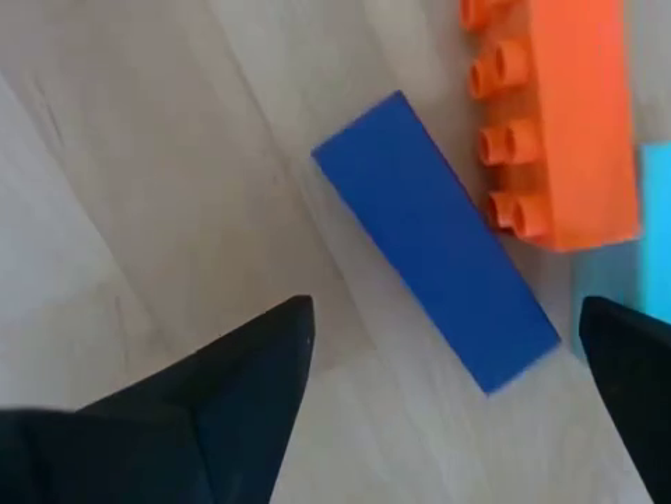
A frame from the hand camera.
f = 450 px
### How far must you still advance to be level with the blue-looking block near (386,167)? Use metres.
0.005

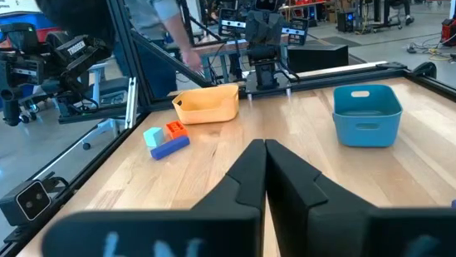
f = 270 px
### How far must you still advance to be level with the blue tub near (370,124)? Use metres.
0.279

